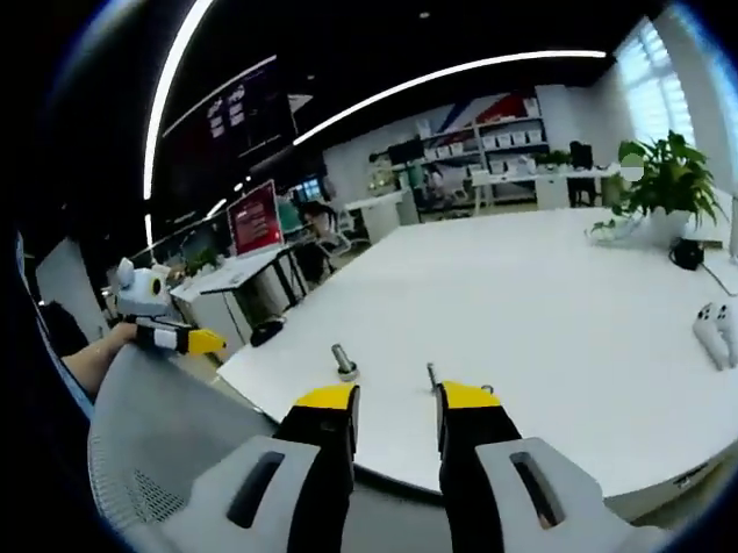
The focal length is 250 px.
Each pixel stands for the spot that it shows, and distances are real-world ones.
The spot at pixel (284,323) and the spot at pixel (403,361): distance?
about 17.2 inches

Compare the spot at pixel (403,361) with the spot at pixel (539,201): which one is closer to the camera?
the spot at pixel (403,361)

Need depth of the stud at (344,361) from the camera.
about 15.8 inches

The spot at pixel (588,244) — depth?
about 20.8 inches

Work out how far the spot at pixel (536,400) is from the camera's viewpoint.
about 9.4 inches

